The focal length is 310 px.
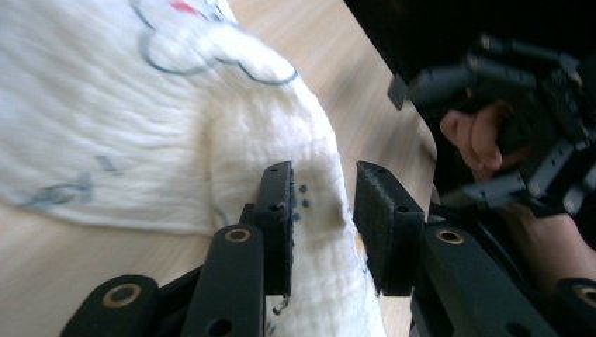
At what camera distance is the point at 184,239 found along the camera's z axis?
120 millimetres

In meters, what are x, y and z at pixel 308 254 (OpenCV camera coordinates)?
(0.004, 0.035, 0.122)

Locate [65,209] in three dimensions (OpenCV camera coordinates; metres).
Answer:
(-0.075, 0.013, 0.097)

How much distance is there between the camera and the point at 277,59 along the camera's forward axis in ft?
0.524

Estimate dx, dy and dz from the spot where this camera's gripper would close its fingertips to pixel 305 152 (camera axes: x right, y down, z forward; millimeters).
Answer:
(-6, -15, 29)

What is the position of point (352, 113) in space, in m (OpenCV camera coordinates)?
(0.041, -0.043, 0.235)

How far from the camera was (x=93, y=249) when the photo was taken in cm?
9.9

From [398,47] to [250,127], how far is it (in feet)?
3.799

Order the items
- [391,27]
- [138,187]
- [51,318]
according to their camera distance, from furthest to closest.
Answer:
1. [391,27]
2. [138,187]
3. [51,318]

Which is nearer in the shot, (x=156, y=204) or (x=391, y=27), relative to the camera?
(x=156, y=204)

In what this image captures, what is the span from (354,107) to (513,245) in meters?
0.229

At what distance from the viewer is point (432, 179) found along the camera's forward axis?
0.977 feet

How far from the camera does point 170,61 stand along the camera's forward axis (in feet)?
0.433

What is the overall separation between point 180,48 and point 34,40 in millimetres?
49

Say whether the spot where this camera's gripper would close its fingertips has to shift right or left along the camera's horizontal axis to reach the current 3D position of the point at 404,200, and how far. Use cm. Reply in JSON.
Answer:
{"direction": "right", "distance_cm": 1.8}

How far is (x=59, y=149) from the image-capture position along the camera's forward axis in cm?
10.1

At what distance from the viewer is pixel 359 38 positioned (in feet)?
0.930

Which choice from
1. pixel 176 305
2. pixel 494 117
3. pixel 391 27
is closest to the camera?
pixel 176 305

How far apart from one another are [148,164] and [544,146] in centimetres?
21.7

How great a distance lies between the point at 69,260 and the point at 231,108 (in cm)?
8.3

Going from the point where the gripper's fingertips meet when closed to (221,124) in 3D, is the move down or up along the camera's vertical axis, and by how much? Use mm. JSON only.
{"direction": "up", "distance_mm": 27}

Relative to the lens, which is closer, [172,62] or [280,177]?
[280,177]

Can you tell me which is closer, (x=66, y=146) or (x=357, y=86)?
(x=66, y=146)

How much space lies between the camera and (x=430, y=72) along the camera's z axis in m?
0.184

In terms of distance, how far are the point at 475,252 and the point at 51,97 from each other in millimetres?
135

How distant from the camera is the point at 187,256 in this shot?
0.390 feet

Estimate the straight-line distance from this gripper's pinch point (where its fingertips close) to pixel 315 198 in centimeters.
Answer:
2.3
